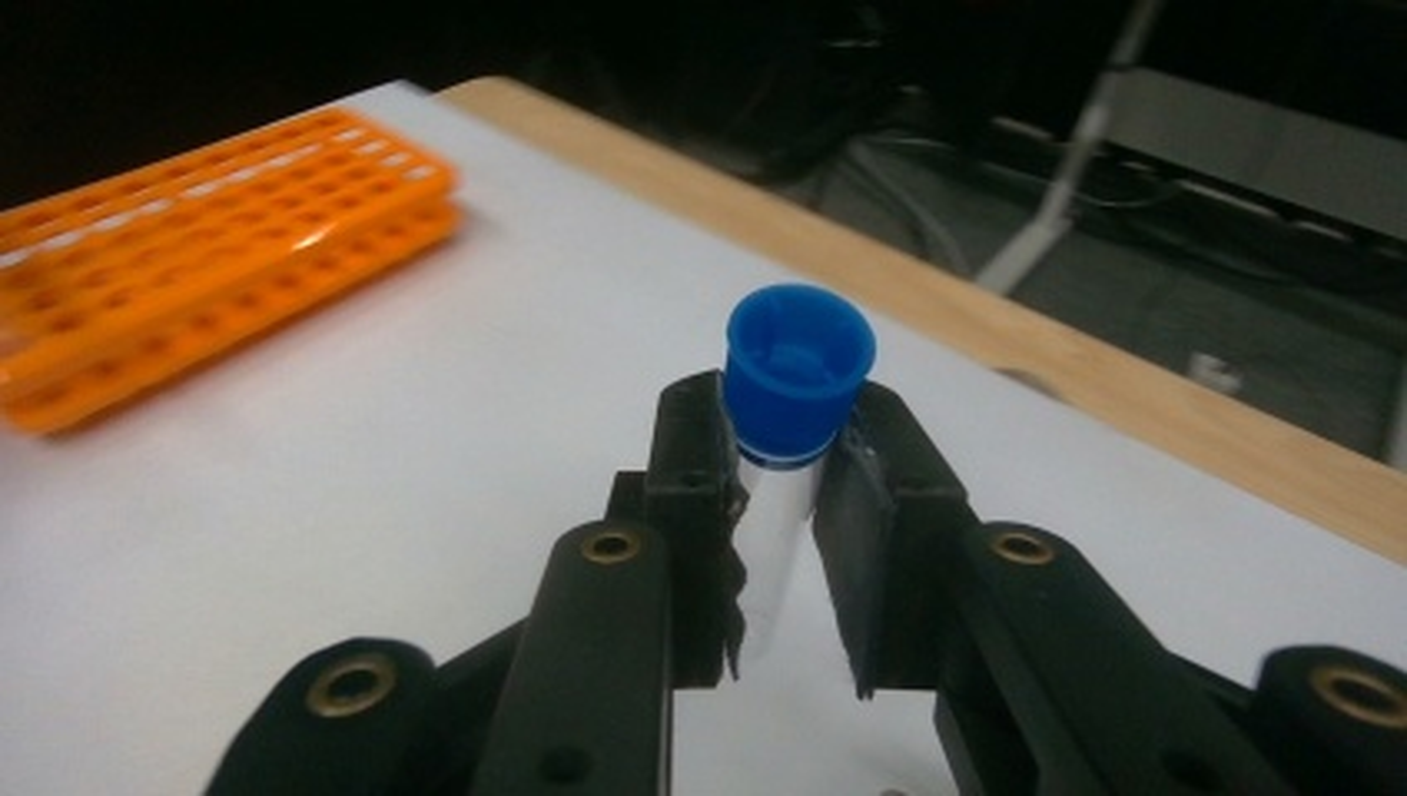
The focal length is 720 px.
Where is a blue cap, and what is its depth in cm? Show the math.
Pixel: (798, 333)
Opposite edges: (799, 286), (799, 465)
Span in the image = 465 - 286 = 179 px
Actual span ~ 2.1 cm
Distance from the camera = focal length * actual span / span in the image = 720 * 2.1 / 179 = 8.4 cm
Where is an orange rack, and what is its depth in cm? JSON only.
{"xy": [157, 263], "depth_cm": 34.4}
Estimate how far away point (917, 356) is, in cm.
40.2
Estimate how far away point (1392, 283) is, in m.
1.60
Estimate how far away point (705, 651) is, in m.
0.08
